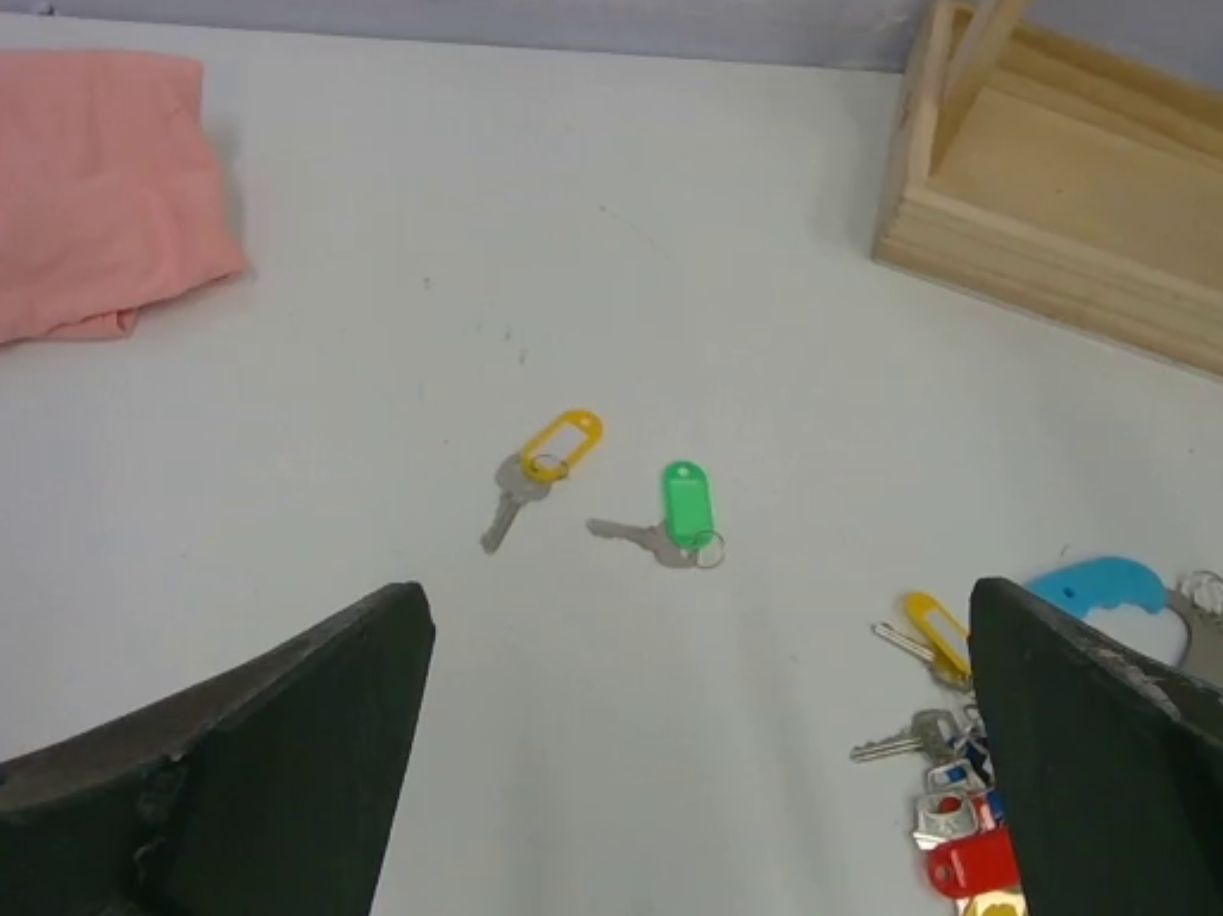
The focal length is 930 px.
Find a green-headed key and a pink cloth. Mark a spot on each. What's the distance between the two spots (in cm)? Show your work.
Green-headed key: at (676, 517), depth ≈ 43.3 cm
Pink cloth: at (65, 189), depth ≈ 40.9 cm
Difference in the image plane ≈ 30.9 cm
Depth difference = 43.3 - 40.9 = 2.4 cm
Straight-line distance = sqrt(difference in the image plane^2 + depth difference^2) = sqrt(30.9^2 + 2.4^2) = 31.0 cm
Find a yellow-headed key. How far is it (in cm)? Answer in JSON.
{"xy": [543, 460], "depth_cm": 43.4}
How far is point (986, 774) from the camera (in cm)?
39.8
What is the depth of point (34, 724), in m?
0.33
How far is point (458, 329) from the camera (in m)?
0.47
